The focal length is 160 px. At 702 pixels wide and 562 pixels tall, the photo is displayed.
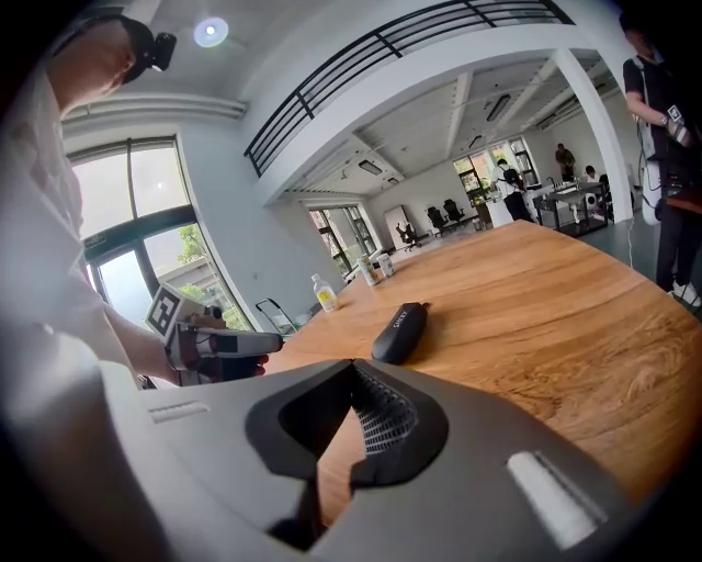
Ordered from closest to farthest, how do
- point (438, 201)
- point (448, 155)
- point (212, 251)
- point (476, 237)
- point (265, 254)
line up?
point (476, 237), point (212, 251), point (265, 254), point (448, 155), point (438, 201)

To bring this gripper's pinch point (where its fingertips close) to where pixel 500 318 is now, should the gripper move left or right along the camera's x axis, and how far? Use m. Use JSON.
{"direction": "right", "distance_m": 0.243}

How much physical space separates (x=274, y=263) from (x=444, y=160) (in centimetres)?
568.4

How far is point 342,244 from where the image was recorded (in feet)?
15.14

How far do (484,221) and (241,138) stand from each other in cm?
564.2

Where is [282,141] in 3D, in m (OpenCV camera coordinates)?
(-1.192, -2.282, 2.172)

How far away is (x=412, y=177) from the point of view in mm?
4854

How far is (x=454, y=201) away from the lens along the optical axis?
182.23 inches

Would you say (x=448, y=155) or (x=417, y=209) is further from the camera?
(x=417, y=209)

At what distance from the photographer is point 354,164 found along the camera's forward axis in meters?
3.07

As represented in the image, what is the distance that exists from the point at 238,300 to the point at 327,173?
9.478ft

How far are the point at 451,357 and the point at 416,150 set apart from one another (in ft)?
15.25

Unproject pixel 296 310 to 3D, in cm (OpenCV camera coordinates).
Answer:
(-98.0, 54.3, 272.3)

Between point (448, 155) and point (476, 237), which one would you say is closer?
point (476, 237)

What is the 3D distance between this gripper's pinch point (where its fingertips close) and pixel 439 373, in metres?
0.17

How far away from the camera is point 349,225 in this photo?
16.802 ft

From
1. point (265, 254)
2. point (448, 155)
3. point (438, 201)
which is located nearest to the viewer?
point (265, 254)

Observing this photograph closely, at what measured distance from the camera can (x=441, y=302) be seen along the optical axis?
1.145 feet

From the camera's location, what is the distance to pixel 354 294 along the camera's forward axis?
712 millimetres

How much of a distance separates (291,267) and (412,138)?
3532 millimetres

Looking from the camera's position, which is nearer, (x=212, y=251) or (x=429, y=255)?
(x=429, y=255)

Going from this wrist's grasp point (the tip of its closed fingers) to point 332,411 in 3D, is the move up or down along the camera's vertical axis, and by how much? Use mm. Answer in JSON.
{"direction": "down", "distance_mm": 23}

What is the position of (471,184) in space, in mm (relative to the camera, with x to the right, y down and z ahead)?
(3655, -2921, 4167)

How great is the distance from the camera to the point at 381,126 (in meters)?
2.10

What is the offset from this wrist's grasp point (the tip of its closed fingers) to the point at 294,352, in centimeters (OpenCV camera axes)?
(-17.6, 17.6, 36.2)

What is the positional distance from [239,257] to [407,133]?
11.924 feet

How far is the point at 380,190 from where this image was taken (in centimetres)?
537.2
